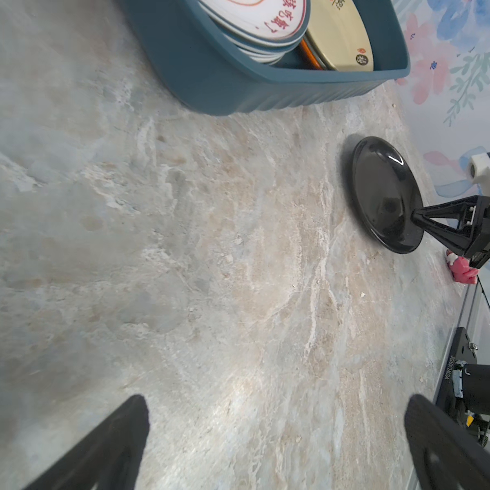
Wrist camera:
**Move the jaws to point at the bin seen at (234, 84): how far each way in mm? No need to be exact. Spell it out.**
twenty-eight millimetres to the left, ninety-seven millimetres up

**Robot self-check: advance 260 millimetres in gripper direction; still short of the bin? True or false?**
false

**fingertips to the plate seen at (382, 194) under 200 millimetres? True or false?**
false

